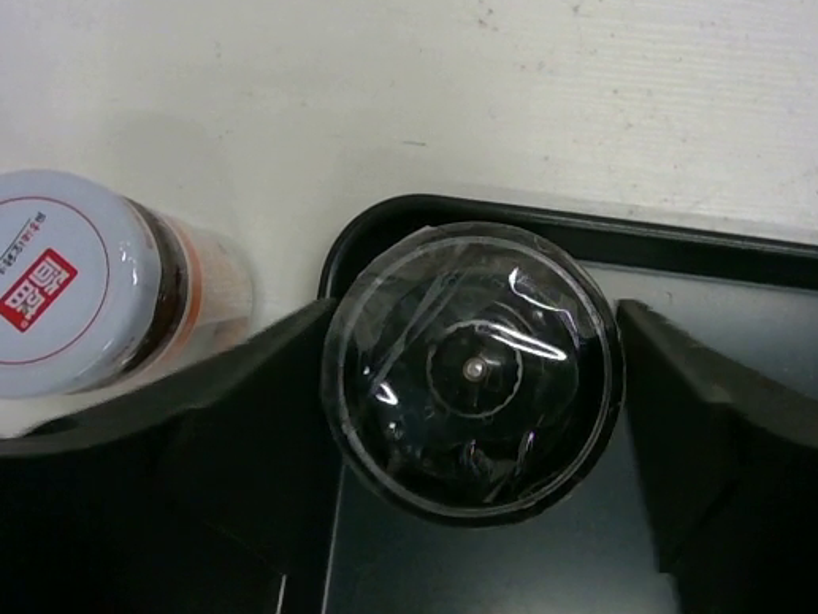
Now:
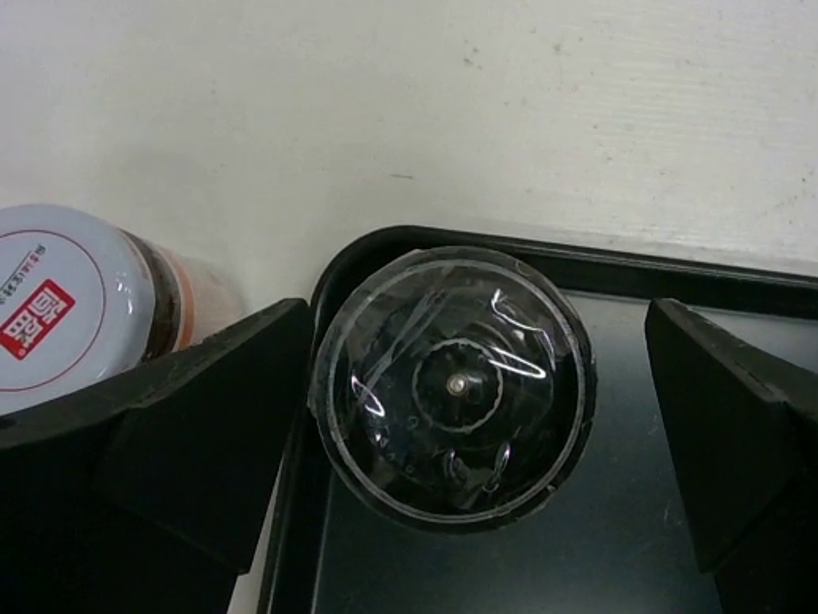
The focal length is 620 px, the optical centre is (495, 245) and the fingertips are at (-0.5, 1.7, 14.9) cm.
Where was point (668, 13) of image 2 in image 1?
out of view
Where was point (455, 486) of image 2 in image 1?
[477, 479]
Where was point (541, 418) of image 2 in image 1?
[566, 404]
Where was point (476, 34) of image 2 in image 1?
out of view
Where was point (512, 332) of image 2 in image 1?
[533, 313]
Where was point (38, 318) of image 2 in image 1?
[40, 289]
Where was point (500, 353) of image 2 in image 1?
[519, 336]
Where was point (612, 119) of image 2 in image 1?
[633, 84]
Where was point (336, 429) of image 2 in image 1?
[348, 421]
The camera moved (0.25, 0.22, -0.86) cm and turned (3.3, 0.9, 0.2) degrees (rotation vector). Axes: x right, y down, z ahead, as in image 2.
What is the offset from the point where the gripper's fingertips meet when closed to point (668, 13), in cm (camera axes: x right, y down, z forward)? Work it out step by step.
In image 1: out of view, so can't triangulate
Estimated depth ~ 31.0 cm
Right of the camera = (x - centre x) * depth / focal length = (668 - 495) * 31.0 / 620 = 8.7 cm
Down from the camera = (y - centre y) * depth / focal length = (13 - 245) * 31.0 / 620 = -11.6 cm
Offset = (right, down, depth) - fingertips = (8.7, -11.6, 31.0) - (-0.5, 1.7, 14.9) = (9.2, -13.3, 16.1) cm
Between the fingers? no
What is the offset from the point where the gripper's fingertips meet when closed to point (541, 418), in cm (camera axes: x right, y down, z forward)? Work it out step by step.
In image 1: (566, 404)
Lens distortion: small
With the camera's turn undone = (566, 404) rotated by (-3.3, -0.9, -0.2) degrees = (558, 442)
Shift in y = 442 - 418 = 24 px
Pixels from centre = 442 - 245 = 197 px
Depth = (focal length * move down - pixels from centre * move ahead) / shift = (620 * 0.22 - 197 * (-0.86)) / 24 = (136.4 - (-169.42)) / 24 = 305.82 / 24 = 12.7 cm
Right of the camera = (x - centre x) * depth / focal length = (541 - 495) * 12.7 / 620 = 0.9 cm
Down from the camera = (y - centre y) * depth / focal length = (418 - 245) * 12.7 / 620 = 3.5 cm
Offset = (right, down, depth) - fingertips = (0.9, 3.5, 12.7) - (-0.5, 1.7, 14.9) = (1.4, 1.8, -2.2) cm
Between the fingers? maybe
